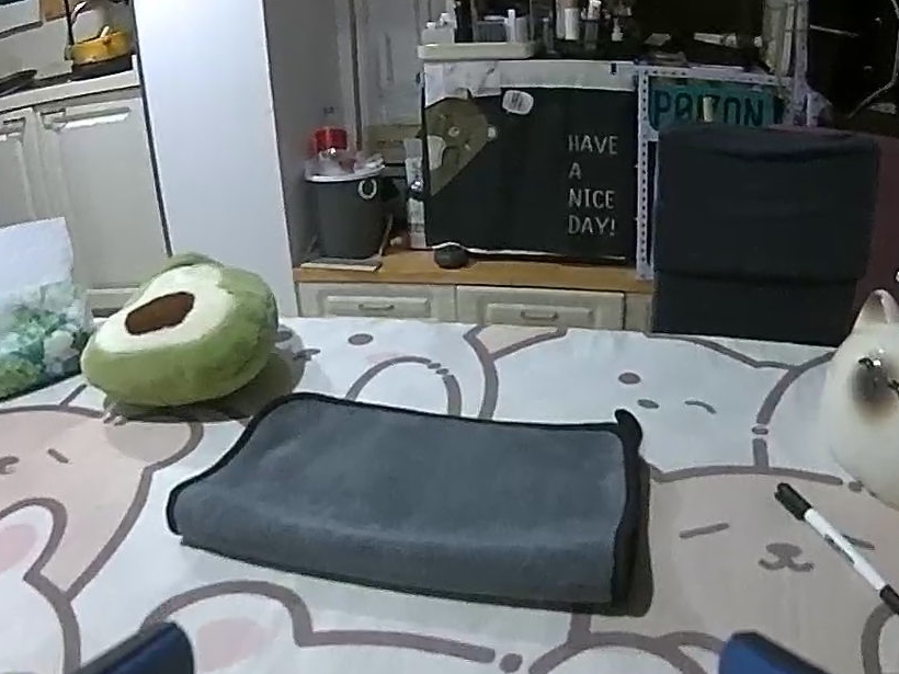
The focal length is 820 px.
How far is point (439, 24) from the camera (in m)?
2.06
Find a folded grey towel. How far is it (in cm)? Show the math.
Position in the image: (414, 497)
Opposite edges: (172, 489), (648, 514)
Size in pixels = √((648 - 172)² + (514 - 489)²) = 477 px
Physical size ≈ 31.1 cm
Depth = focal length × physical size / size in pixels = 820 × 31.1 / 477 = 53.5 cm
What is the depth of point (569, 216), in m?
2.24
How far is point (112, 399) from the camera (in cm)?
71.1
